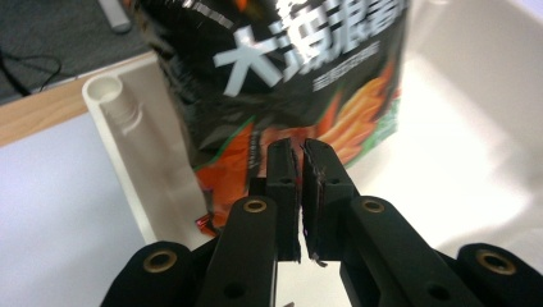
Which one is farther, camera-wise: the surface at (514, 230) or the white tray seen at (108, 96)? the surface at (514, 230)
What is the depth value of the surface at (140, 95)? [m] 0.158 metres
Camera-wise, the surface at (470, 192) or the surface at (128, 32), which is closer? the surface at (470, 192)
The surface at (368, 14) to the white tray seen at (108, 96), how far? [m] 0.129 metres
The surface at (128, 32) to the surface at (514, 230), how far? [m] 1.420 metres
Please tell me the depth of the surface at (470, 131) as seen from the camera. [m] 0.247 metres
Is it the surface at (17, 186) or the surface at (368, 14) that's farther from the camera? the surface at (17, 186)
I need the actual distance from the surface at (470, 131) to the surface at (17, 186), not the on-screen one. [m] 0.362 metres
